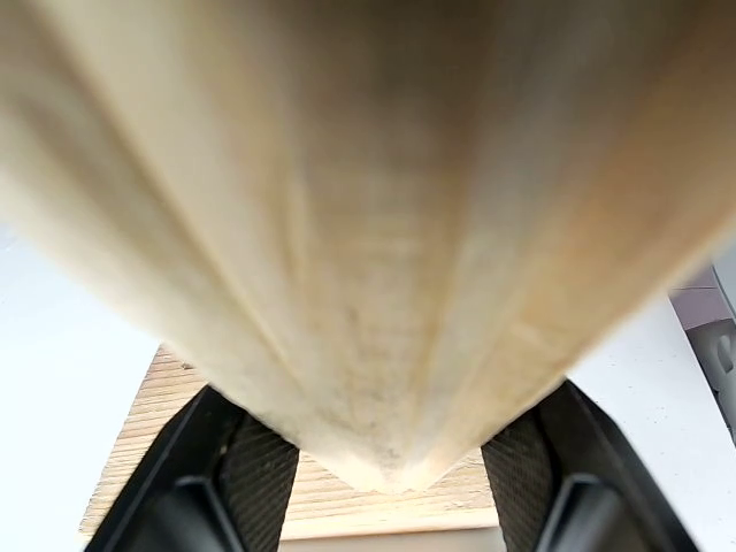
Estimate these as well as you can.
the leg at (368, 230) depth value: 45 mm
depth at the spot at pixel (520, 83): 38 mm
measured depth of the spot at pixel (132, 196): 57 mm
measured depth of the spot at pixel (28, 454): 246 mm
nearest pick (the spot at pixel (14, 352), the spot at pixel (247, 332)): the spot at pixel (247, 332)
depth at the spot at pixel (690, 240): 61 mm
